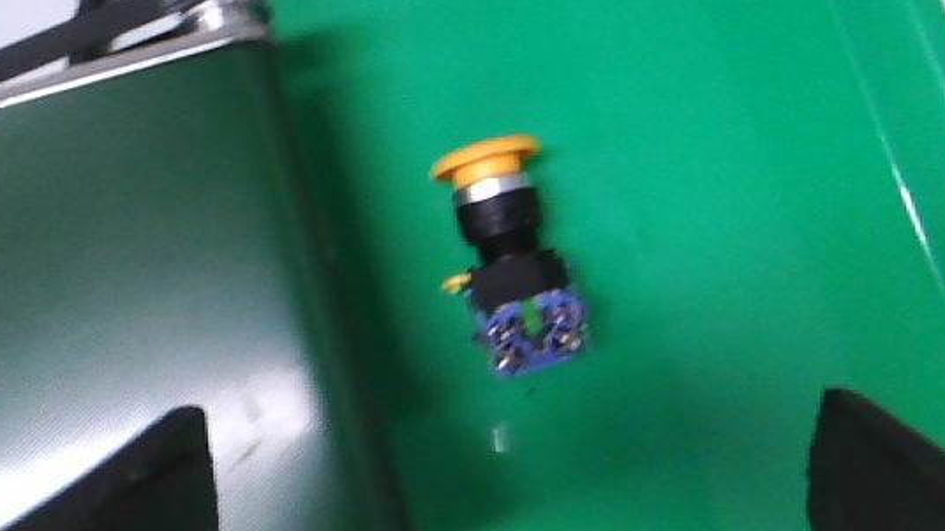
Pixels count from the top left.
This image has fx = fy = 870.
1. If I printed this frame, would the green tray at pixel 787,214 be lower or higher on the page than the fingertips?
Higher.
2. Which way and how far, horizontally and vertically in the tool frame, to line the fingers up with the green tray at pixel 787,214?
Right 102 millimeters, then down 41 millimeters.
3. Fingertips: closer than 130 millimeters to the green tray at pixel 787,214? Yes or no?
No.
